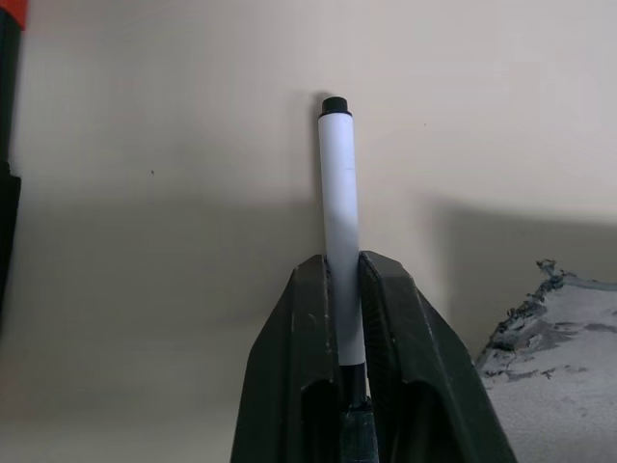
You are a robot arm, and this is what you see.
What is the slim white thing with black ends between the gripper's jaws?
It looks like a marker pen.
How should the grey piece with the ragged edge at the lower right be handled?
Pick it up gently, away from the ragged edge, so that no more bits break off.
Where along the depth axis is the white marker at x=337, y=193, counting from the camera (metres)? Reply in plain English.
The camera is 0.101m from the white marker at x=337, y=193.
How far is the white marker at x=337, y=193 from the surface at x=17, y=53 (metres)? Reply in plain English.
About 0.092m.
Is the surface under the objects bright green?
No, the surface is a pale cream or beige colour, not bright green.
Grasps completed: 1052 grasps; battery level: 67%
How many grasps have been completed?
1052 grasps have been completed.
